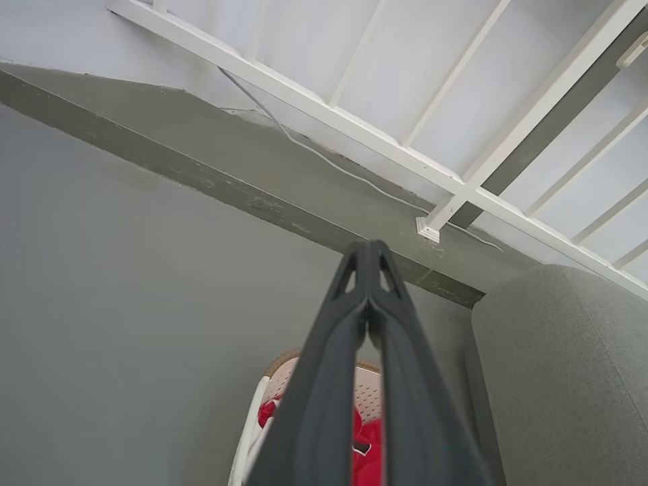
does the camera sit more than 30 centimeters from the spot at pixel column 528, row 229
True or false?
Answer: True
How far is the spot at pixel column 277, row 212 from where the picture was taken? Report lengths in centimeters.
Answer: 74.9 centimeters
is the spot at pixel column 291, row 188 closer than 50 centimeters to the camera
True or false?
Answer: False
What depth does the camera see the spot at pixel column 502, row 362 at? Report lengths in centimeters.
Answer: 55.6 centimeters
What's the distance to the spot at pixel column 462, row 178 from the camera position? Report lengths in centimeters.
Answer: 79.5 centimeters
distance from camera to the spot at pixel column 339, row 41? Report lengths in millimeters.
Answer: 833 millimeters
